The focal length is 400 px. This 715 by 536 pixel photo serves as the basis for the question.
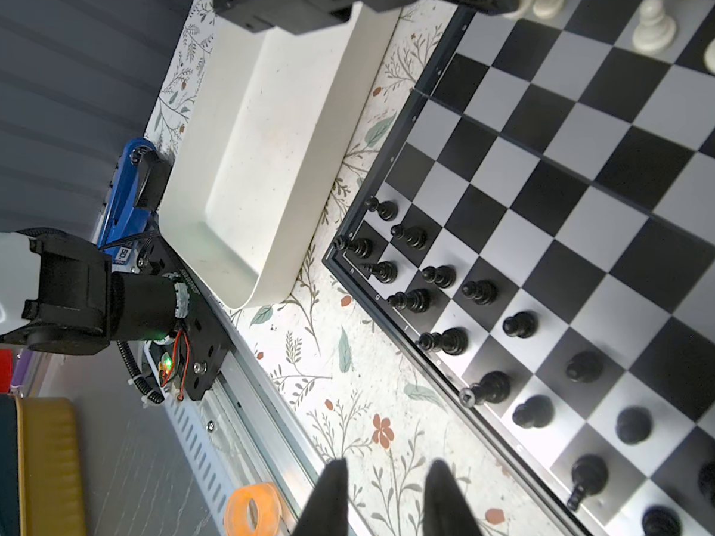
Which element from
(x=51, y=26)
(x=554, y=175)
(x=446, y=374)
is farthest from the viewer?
(x=51, y=26)

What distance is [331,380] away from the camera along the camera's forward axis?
0.296m

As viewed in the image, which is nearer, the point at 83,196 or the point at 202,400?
the point at 202,400

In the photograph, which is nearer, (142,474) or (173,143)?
(142,474)

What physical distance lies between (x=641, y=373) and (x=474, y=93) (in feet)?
0.514

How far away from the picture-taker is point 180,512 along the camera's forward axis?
15.69 inches

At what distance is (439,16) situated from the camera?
10.59 inches

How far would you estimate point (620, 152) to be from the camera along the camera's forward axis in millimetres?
169

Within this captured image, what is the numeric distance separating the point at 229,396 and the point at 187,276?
0.135m

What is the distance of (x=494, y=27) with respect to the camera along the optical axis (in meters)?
0.218

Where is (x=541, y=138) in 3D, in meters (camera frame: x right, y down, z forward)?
(0.093, -0.061, 0.193)

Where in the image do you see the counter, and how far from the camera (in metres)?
[367,377], 0.276 metres

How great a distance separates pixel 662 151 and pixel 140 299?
41.1 centimetres

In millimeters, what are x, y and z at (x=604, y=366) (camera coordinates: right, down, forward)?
(107, 40, 166)

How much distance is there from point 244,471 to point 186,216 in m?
0.239

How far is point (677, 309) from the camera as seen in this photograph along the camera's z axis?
0.150 metres

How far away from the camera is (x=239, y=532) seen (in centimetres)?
31.1

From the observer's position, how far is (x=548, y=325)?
18.2cm
